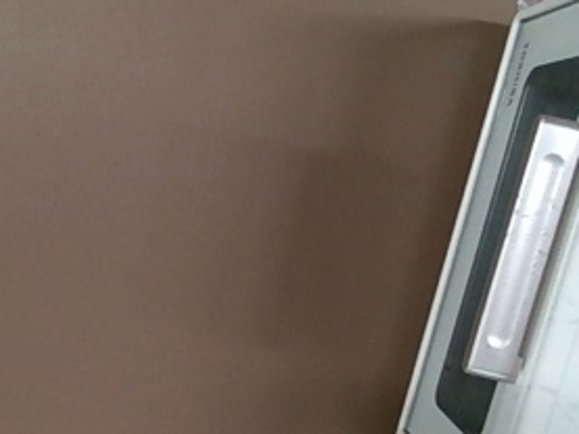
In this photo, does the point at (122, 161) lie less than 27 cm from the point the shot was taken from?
No
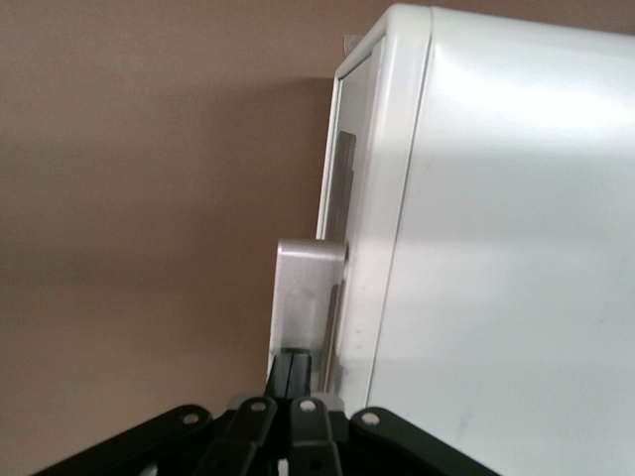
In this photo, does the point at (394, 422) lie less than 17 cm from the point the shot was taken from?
Yes
